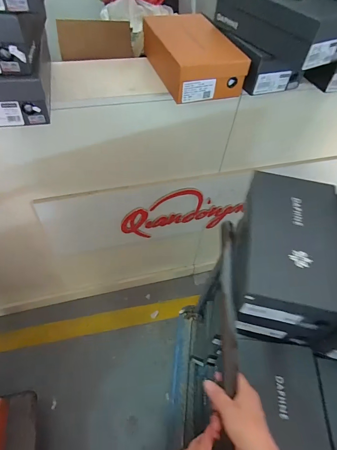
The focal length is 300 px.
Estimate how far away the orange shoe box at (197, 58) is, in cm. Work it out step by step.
Opposite edges: (147, 58), (250, 59)
True size ≈ 25.7 cm
Size in pixels = sqrt((250 - 147)^2 + (59 - 58)^2) = 103 px
Distance = focal length * true size / size in pixels = 300 * 25.7 / 103 = 74.9 cm
